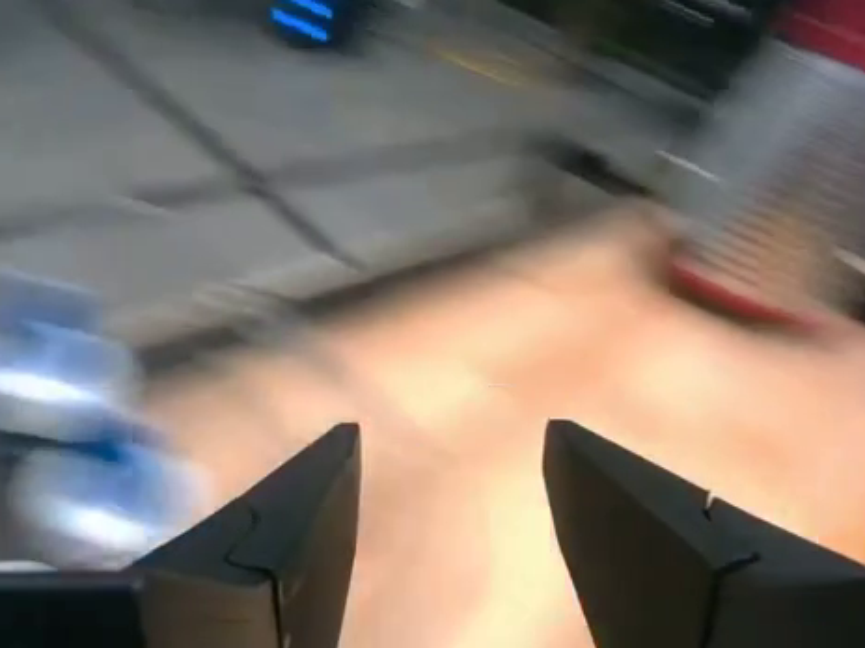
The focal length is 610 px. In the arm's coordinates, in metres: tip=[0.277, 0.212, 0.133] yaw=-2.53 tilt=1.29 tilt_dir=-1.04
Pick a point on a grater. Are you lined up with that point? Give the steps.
Grater: at (791, 205)
Going straight down, the gripper lands: below the picture
Error right in the picture ≈ 0.293 m
Error up in the picture ≈ 0.341 m
Picture right, in the arm's axes = (cos(yaw), sin(yaw)) = (cos(-2.53), sin(-2.53)) = (-0.819, -0.574)
Picture up, in the arm's axes = (-sin(yaw), cos(yaw)) = (0.574, -0.819)
Move = error right · picture right + error up · picture up = 0.293 · (-0.819, -0.574) + 0.341 · (0.574, -0.819) = (-0.044, -0.447) m
Target = tip + move = (0.277, 0.212) + (-0.044, -0.447) = (0.233, -0.235) m
Length of the move = √((-0.044)² + (-0.447)²) = 0.449 m
Lined up (within 0.02 m)? 0.449 ≥ 0.02, so no
